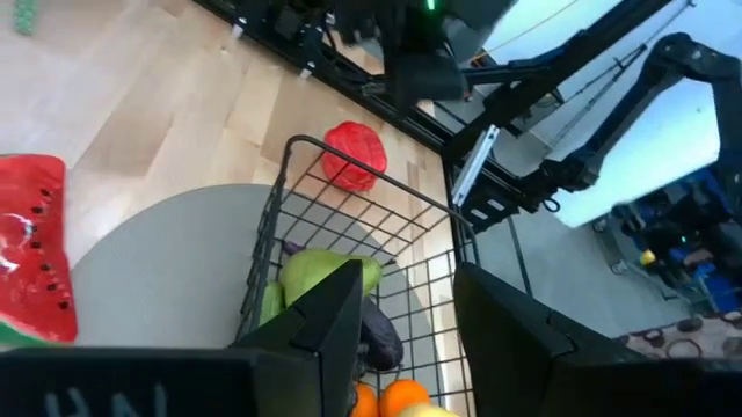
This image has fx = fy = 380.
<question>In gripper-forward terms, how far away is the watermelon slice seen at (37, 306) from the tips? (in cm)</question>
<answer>Around 10.1cm</answer>
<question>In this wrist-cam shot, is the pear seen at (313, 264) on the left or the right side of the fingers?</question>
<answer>Left</answer>
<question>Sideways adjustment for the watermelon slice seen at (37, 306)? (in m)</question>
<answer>0.222m to the left</answer>
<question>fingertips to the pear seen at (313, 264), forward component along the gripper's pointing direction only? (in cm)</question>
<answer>Around 19.3cm</answer>
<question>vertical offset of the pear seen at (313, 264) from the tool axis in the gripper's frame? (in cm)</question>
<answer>9.7cm down</answer>
